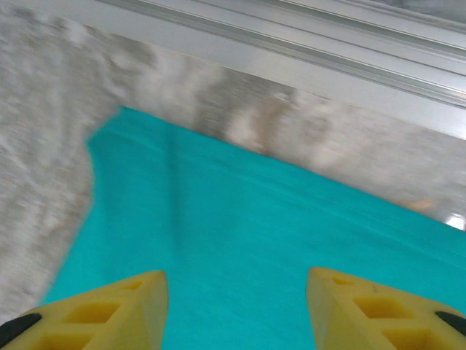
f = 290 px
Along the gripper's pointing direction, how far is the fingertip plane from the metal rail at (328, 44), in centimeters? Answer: Around 11.9 centimeters
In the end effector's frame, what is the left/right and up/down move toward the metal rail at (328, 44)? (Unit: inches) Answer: Right 2.2 inches; up 2.8 inches
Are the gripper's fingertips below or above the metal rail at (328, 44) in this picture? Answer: Below
